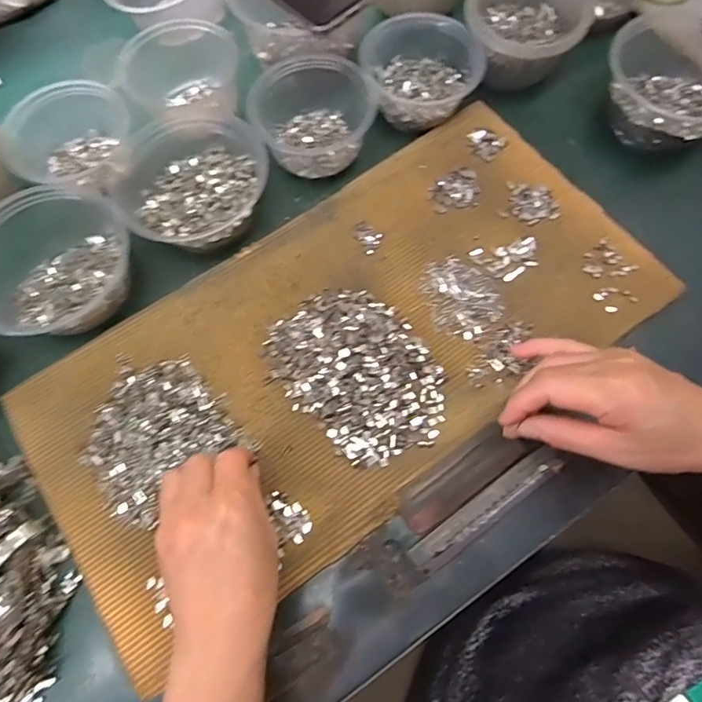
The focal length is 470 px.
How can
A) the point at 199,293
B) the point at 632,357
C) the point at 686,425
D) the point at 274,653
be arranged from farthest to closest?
the point at 199,293 → the point at 274,653 → the point at 632,357 → the point at 686,425

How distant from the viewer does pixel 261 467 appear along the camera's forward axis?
0.36 metres

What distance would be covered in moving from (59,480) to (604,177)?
59.4 cm

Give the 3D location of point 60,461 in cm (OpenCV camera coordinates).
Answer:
(-23.0, 8.7, 36.6)

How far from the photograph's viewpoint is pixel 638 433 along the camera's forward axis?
0.27 m

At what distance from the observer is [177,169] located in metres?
0.45

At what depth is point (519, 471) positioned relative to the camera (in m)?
0.34

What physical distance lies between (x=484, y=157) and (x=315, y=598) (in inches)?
16.46

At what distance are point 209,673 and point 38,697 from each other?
16.4 cm

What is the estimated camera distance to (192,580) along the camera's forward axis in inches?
10.41

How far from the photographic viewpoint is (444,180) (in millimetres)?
450

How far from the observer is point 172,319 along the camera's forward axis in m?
0.41

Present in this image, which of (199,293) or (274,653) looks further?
(199,293)

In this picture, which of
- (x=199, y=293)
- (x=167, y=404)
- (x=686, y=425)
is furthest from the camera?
(x=199, y=293)

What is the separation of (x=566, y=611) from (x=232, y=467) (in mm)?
257

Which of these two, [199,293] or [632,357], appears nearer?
[632,357]

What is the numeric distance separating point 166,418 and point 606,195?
0.50m

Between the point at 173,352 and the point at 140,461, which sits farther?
the point at 173,352

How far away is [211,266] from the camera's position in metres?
0.44

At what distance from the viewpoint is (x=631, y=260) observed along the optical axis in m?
0.41

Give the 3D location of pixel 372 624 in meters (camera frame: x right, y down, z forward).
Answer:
(0.015, 0.193, 0.328)

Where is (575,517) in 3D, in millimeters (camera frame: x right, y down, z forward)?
(169, 125, 353)

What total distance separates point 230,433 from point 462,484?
184mm
